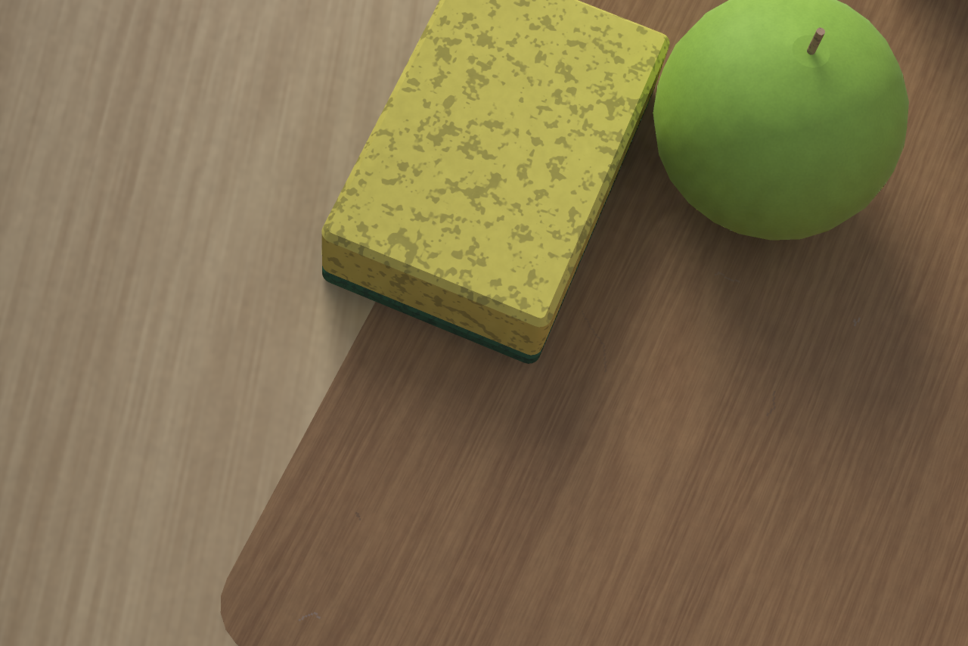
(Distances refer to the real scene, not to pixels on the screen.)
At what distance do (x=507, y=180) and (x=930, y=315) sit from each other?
0.478 ft

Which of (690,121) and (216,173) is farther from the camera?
(216,173)

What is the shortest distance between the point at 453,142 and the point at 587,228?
49mm

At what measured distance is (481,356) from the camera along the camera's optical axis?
0.493m

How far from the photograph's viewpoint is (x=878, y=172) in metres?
0.474

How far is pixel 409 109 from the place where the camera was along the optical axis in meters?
0.490

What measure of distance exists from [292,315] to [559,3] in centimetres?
13.2

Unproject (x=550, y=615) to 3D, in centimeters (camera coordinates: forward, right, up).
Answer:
(46.2, 1.9, -8.5)

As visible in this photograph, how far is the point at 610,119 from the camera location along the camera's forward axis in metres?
0.495

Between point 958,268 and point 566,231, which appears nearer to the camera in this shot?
point 566,231

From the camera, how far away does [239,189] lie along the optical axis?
51.0cm

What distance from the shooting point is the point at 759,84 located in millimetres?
461

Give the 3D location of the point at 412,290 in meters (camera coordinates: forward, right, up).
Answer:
(0.479, -0.021, 0.010)

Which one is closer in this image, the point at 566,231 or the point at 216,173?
the point at 566,231

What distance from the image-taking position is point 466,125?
49.0 centimetres

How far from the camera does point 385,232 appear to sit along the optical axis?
47.3cm

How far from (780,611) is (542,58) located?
0.185 m
